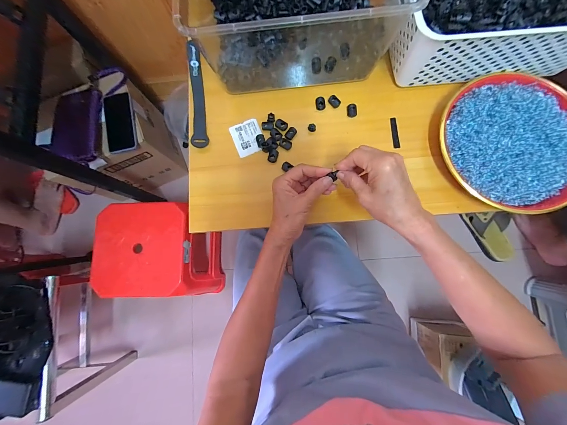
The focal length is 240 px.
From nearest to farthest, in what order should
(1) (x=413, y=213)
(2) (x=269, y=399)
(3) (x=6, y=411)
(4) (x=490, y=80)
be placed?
(1) (x=413, y=213) → (2) (x=269, y=399) → (4) (x=490, y=80) → (3) (x=6, y=411)

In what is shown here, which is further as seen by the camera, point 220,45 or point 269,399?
point 220,45

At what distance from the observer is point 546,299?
76.0 cm

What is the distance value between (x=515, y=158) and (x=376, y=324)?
0.336m

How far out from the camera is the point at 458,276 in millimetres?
268

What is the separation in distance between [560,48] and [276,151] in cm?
42.0

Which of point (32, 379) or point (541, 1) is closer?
point (541, 1)

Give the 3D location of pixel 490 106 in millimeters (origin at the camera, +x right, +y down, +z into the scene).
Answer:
(320, -164, 371)

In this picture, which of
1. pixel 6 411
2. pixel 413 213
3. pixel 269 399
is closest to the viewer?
pixel 413 213

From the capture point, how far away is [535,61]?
36.0 centimetres

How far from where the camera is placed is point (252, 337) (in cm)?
31.4

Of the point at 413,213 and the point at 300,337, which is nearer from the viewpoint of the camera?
the point at 413,213

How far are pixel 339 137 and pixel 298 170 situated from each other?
12.0cm

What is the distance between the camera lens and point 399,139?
0.397 m

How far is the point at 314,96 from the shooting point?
41.7 centimetres

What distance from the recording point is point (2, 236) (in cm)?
93.1

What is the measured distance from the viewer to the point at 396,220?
270mm

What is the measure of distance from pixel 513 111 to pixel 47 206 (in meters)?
1.351

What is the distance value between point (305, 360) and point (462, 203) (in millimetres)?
343

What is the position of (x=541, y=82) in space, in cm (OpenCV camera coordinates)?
(39.8, -20.0, 37.1)

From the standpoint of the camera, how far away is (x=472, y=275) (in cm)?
26.9

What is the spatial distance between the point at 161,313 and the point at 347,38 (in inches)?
42.93

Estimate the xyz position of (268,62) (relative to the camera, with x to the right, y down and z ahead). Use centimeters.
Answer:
(-2.4, -25.3, 40.6)
